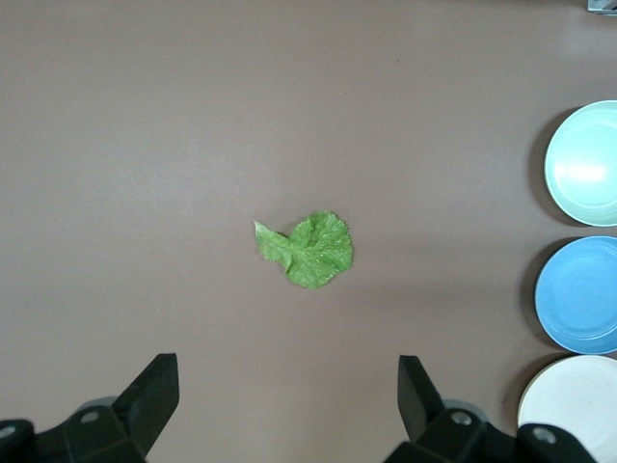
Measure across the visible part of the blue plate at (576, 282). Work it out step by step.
Real size ≈ 18.5 cm
Opposite edges: (576, 240), (576, 351)
Apparent size = 351 - 240 = 111 px
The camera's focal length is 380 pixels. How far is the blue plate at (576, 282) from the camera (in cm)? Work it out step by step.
Distance from the camera = focal length × real size / apparent size = 380 × 18.5 / 111 = 63.3 cm
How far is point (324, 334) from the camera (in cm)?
63.1
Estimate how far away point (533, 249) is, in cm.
62.2
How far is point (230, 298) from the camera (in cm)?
62.7
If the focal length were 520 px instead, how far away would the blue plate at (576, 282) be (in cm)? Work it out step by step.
Distance from the camera = focal length × real size / apparent size = 520 × 18.5 / 111 = 86.7 cm
